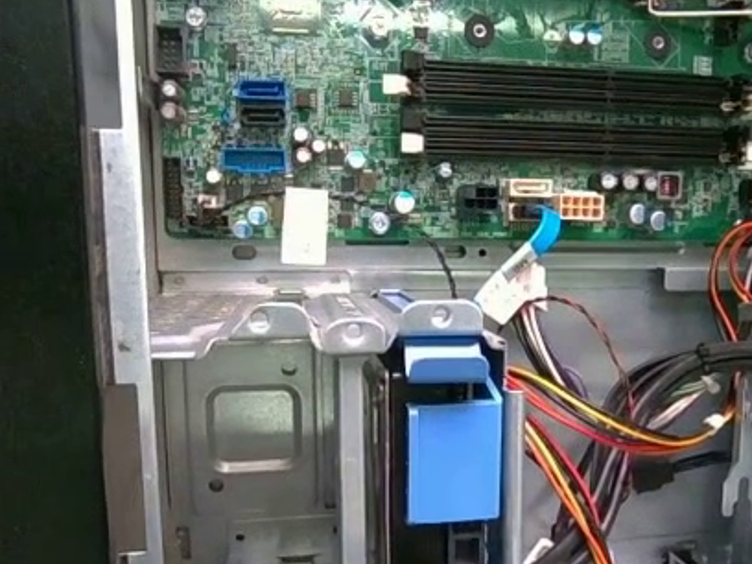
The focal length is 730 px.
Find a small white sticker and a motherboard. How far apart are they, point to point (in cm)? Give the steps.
Small white sticker: pixel (305, 207), depth ≈ 22.2 cm
Motherboard: pixel (439, 59), depth ≈ 27.9 cm
Gap in the image plane ≈ 7.8 cm
Depth gap = 27.9 − 22.2 = 5.7 cm
Total distance = √(gap in the image plane² + depth gap²) = √(7.8² + 5.7²) = 9.7 cm
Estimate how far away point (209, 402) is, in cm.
29.6
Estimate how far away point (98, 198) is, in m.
0.124
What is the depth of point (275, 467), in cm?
30.5
